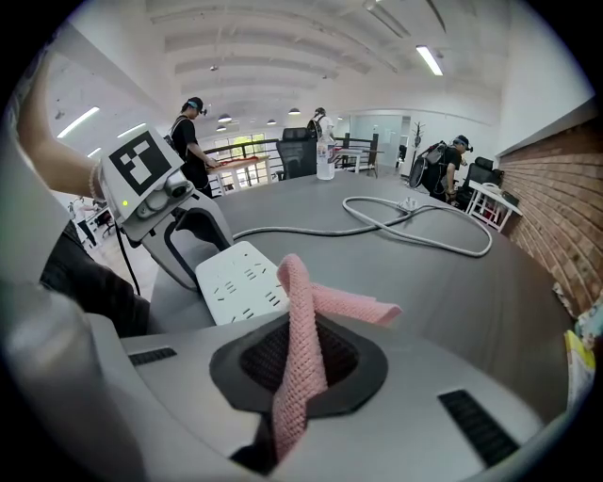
Question: hey which is further back, the point at (430, 248) or the point at (401, 211)
Answer: point at (401, 211)

Question: Which of the two, the point at (366, 122) or the point at (234, 161), is further from the camera?
Answer: point at (366, 122)

Question: How far is the point at (401, 211) located from the point at (249, 114)? I need it in cm.
Answer: 577.0

Question: Checking: how far is the point at (249, 114) from my camera right now? I need it in cm.
Answer: 370.5

Question: Please report the distance between the lens and the point at (302, 278). I need it in cm.
Answer: 10.2

